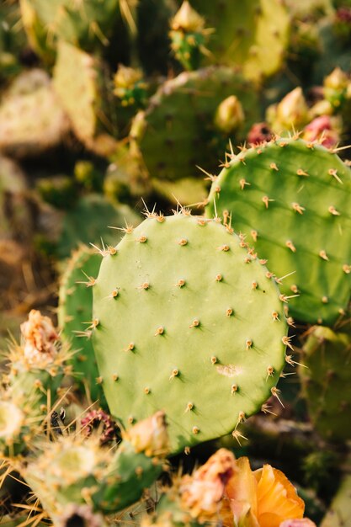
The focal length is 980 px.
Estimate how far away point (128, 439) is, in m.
0.699
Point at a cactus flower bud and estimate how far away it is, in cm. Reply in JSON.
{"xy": [207, 485], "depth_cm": 67.0}
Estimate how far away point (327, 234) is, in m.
0.922
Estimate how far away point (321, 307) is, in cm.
94.7
